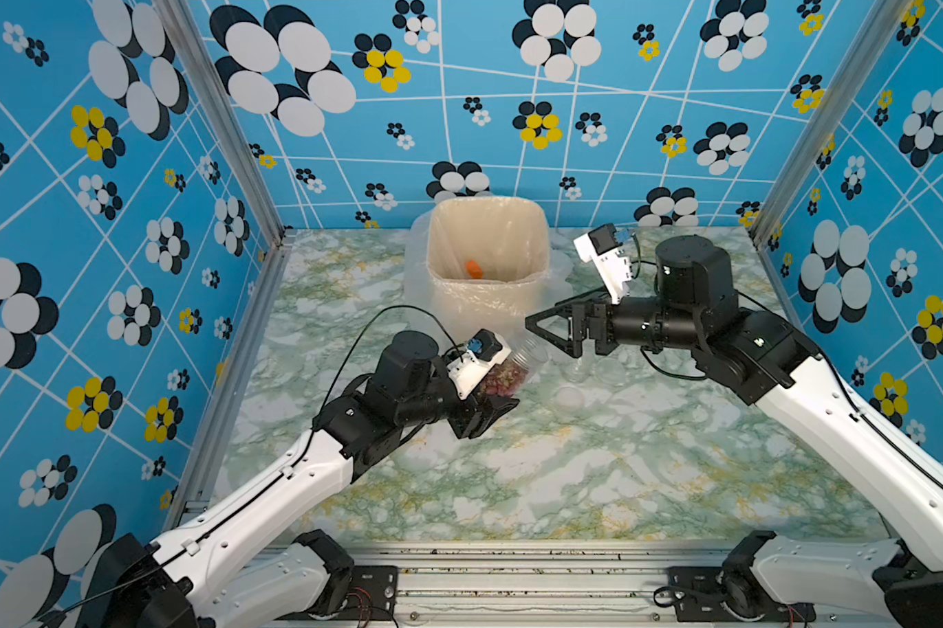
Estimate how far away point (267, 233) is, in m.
1.236
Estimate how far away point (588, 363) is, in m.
1.003
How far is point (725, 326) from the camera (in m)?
0.526
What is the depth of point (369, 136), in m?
1.069
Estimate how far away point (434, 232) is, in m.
0.886
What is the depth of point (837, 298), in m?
0.992
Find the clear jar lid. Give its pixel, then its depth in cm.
(568, 397), 96.0 cm
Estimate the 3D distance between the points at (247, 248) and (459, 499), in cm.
72.7
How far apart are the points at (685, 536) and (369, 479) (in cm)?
52.4
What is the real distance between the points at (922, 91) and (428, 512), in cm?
104.0
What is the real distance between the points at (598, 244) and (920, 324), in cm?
61.2
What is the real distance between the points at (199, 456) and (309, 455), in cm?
56.5
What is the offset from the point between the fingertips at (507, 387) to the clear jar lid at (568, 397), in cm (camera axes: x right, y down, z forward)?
12.5, 6.4, 20.6
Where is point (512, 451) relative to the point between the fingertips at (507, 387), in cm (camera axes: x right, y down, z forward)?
1.6, 14.5, 14.2
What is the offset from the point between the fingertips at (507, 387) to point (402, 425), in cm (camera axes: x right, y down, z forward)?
-12.9, 1.1, -15.8
